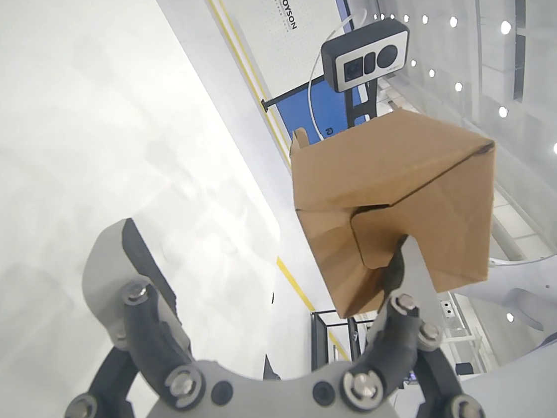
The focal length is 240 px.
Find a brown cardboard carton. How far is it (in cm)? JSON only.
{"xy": [398, 174], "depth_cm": 9.4}
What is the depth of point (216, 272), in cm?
37.8
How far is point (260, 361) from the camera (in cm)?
43.1
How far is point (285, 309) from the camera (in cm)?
202.6
